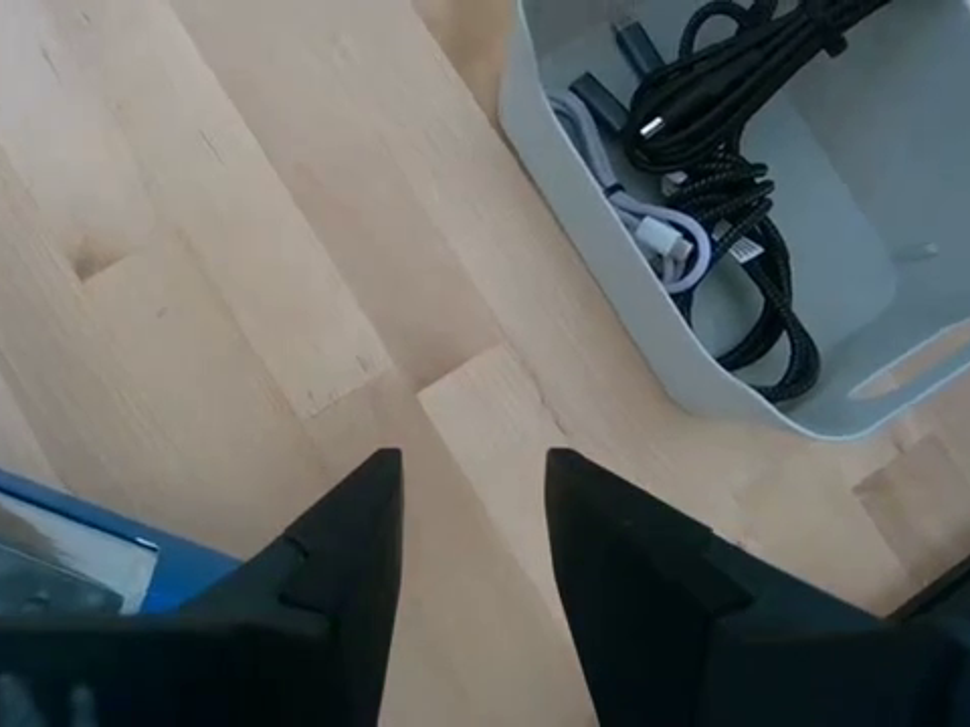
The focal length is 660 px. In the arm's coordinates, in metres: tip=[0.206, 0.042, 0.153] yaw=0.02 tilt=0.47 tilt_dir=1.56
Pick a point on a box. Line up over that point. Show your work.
Box: at (910, 138)
Spot straight below the gripper: (438, 452)
Offset right in the picture ≈ 0.194 m
Offset up in the picture ≈ 0.130 m
Picture right, in the arm's axes = (cos(yaw), sin(yaw)) = (cos(0.02), sin(0.02)) = (1.000, 0.020)
Picture up, in the arm's axes = (-sin(yaw), cos(yaw)) = (-0.020, 1.000)
Move = offset right × picture right + offset up × picture up = 0.194 × (1.000, 0.020) + 0.130 × (-0.020, 1.000) = (0.191, 0.134) m
Goal = tip + move = (0.206, 0.042) + (0.191, 0.134) = (0.397, 0.176) m
Length of the move = √(0.191² + 0.134²) = 0.233 m
Lined up already (within 0.02 m)? 0.233 ≥ 0.02, so no
